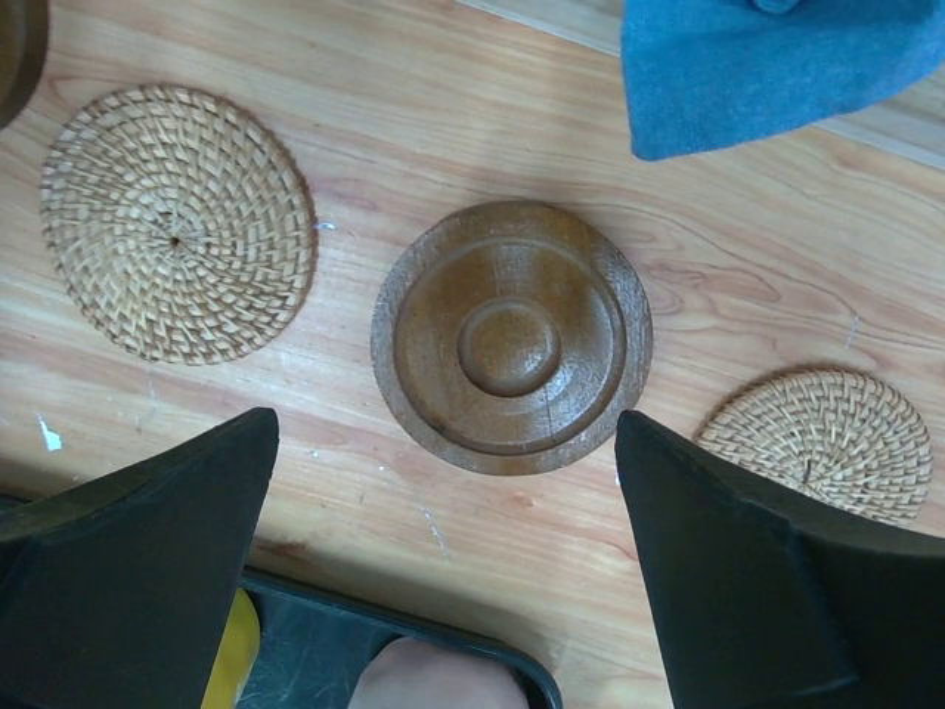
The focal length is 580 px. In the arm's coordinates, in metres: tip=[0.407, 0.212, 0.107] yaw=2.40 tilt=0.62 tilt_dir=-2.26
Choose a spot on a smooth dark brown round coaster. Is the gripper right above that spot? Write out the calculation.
Smooth dark brown round coaster: pixel (513, 328)
Where the gripper would land: (458, 350)
Offset right in the picture ≈ 0.022 m
Offset up in the picture ≈ 0.009 m
Picture right, in the arm's axes = (cos(yaw), sin(yaw)) = (cos(2.40), sin(2.40)) = (-0.737, 0.675)
Picture up, in the arm's axes = (-sin(yaw), cos(yaw)) = (-0.675, -0.737)
Move = offset right × picture right + offset up × picture up = 0.022 × (-0.737, 0.675) + 0.009 × (-0.675, -0.737) = (-0.022, 0.008) m
Target = tip + move = (0.407, 0.212) + (-0.022, 0.008) = (0.385, 0.220) m
Distance to move = √((-0.022)² + 0.008²) = 0.023 m
Lined up (within 0.02 m)? 0.023 ≥ 0.02, so no
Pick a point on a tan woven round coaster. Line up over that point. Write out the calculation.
Tan woven round coaster: pixel (179, 217)
Where the gripper would land: (458, 350)
Offset right in the picture ≈ -0.110 m
Offset up in the picture ≈ 0.052 m
Picture right, in the arm's axes = (cos(yaw), sin(yaw)) = (cos(2.40), sin(2.40)) = (-0.737, 0.675)
Picture up, in the arm's axes = (-sin(yaw), cos(yaw)) = (-0.675, -0.737)
Move = offset right × picture right + offset up × picture up = -0.110 × (-0.737, 0.675) + 0.052 × (-0.675, -0.737) = (0.046, -0.113) m
Target = tip + move = (0.407, 0.212) + (0.046, -0.113) = (0.453, 0.099) m
Distance to move = √(0.046² + (-0.113)²) = 0.122 m
Already lined up (within 0.02 m)? 0.122 ≥ 0.02, so no
